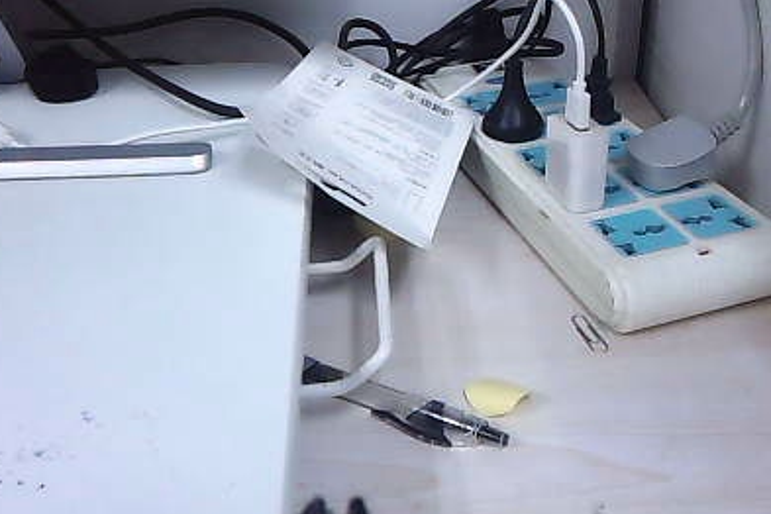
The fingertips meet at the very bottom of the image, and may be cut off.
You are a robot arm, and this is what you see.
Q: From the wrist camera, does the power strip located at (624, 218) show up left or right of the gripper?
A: right
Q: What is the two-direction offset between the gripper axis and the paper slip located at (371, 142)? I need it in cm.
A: left by 2.4 and down by 14.8
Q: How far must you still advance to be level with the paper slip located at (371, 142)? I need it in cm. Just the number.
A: 33.5
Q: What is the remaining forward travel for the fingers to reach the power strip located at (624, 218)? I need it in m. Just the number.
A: 0.299
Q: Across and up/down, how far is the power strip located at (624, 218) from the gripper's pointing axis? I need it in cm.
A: right by 10.3 and down by 16.9
